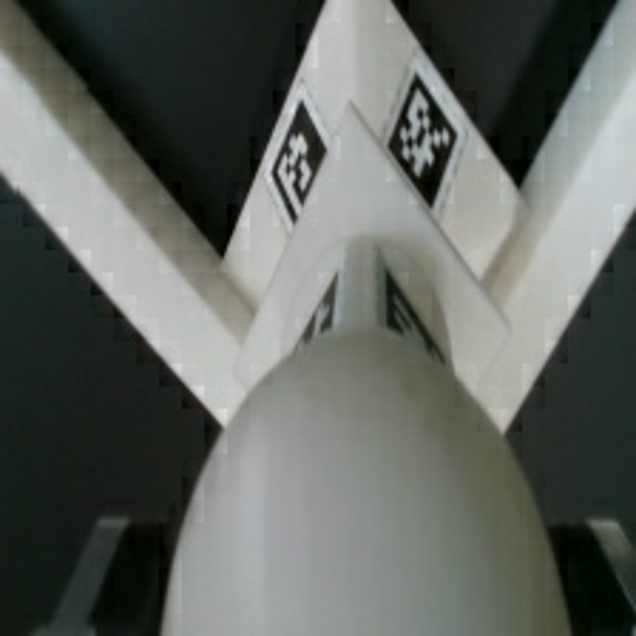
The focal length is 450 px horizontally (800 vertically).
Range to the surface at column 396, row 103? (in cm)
about 15.7 cm

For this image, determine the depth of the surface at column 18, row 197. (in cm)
about 18.7 cm

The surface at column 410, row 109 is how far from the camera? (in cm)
about 15.8 cm

